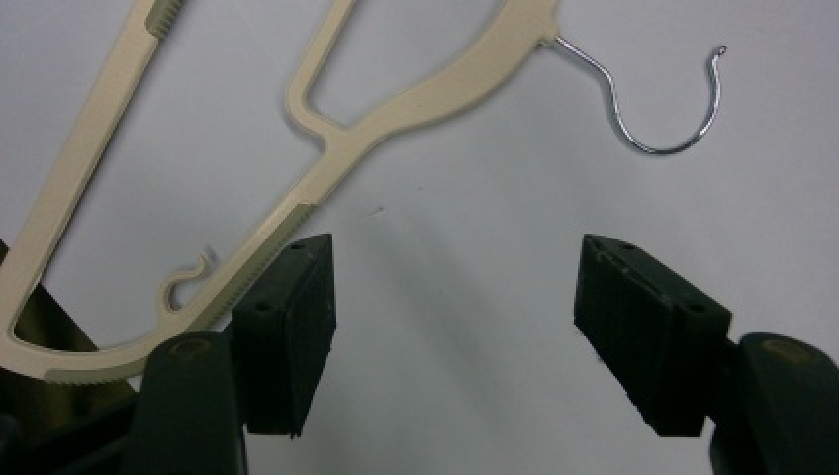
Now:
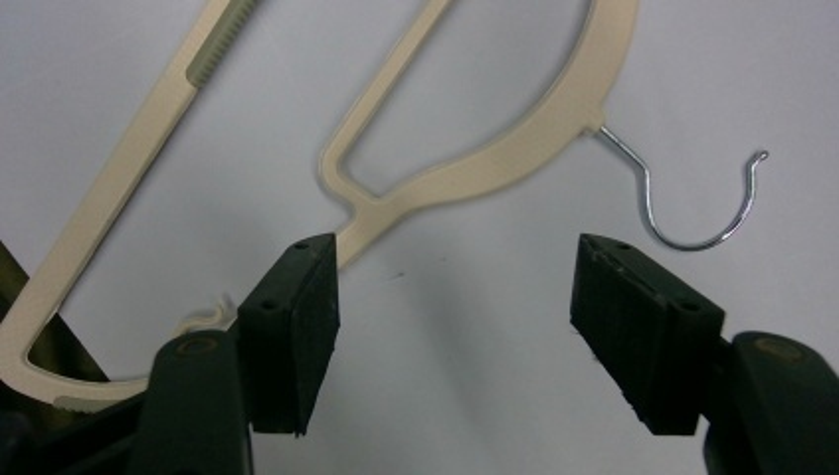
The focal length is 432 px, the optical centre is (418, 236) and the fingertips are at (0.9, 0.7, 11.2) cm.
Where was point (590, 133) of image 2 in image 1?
[547, 44]
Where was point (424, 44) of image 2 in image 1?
out of view
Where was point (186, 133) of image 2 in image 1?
[155, 81]
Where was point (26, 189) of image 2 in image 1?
out of view
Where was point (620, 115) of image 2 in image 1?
[573, 23]
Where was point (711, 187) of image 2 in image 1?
[676, 87]
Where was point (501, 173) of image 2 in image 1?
[466, 91]
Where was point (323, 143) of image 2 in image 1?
[286, 79]
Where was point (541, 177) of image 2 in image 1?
[505, 93]
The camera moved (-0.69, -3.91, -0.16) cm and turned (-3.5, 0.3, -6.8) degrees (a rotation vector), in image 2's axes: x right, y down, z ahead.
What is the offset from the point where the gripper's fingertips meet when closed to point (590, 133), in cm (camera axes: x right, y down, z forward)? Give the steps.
Same point in image 1: (547, 44)
Lens distortion: small
Without the rotation = (547, 44) rotated by (3.5, -0.3, 6.8) degrees = (572, 29)
Shift in y = 29 - 133 = -104 px
Pixels from centre = 29 - 236 = -207 px
Depth = (focal length × move down - pixels from centre × move ahead) / shift = (432 × (-3.91) - (-207) × (-0.16)) / (-104) = (-1689.12 - 33.12) / (-104) = -1722.24 / (-104) = 16.6 cm
Right of the camera = (x - centre x) × depth / focal length = (590 - 418) × 16.6 / 432 = 6.6 cm
Down from the camera = (y - centre y) × depth / focal length = (133 - 236) × 16.6 / 432 = -4.0 cm
Offset = (right, down, depth) - fingertips = (6.6, -4.0, 16.6) - (0.9, 0.7, 11.2) = (5.7, -4.7, 5.4) cm
Is that point where the fingertips would close? no
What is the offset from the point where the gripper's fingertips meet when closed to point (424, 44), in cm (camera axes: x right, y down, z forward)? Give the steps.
Same point in image 1: out of view, so can't triangulate
Estimated depth ≈ 15.4 cm
Right of the camera = (x - centre x) × depth / focal length = (424 - 418) × 15.4 / 432 = 0.2 cm
Down from the camera = (y - centre y) × depth / focal length = (44 - 236) × 15.4 / 432 = -6.8 cm
Offset = (right, down, depth) - fingertips = (0.2, -6.8, 15.4) - (0.9, 0.7, 11.2) = (-0.7, -7.5, 4.2) cm
Is that point where the fingertips would close? no
